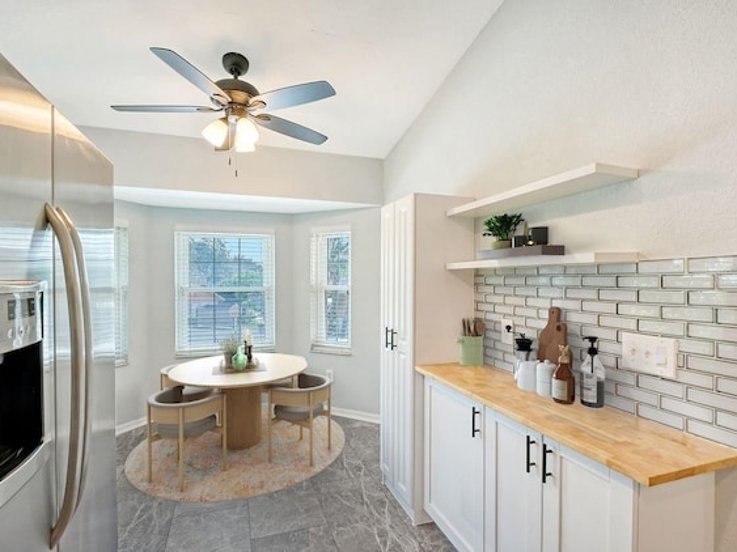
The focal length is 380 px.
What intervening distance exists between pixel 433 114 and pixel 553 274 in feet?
5.68

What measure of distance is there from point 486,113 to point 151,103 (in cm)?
246

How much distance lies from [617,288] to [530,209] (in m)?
0.67

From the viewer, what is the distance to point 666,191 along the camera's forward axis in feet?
4.93

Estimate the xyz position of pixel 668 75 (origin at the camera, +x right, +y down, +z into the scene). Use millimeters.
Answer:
(1160, -779, 1501)

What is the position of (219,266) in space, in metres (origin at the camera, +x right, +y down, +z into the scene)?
(-1.72, -0.11, 4.29)

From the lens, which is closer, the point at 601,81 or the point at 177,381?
the point at 601,81

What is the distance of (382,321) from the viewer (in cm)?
281

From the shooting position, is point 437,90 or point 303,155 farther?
point 303,155

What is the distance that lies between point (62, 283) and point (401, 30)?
7.64ft

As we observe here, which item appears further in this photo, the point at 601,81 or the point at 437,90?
the point at 437,90

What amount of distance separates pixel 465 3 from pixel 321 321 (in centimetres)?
319

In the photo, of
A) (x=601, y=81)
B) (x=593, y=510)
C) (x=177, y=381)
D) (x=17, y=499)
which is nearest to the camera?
(x=17, y=499)

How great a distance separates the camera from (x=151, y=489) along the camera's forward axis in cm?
261

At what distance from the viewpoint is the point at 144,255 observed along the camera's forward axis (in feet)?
12.8

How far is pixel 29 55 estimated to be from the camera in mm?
2230

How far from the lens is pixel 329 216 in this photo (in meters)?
4.23

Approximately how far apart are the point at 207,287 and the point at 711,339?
4.18 m

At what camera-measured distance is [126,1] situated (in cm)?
195

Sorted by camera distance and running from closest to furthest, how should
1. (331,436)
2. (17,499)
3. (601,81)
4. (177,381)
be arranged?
(17,499) → (601,81) → (177,381) → (331,436)

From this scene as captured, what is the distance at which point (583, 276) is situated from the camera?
184cm

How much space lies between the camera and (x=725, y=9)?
133cm

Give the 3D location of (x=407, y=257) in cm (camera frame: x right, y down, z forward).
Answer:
(25, -12, 245)
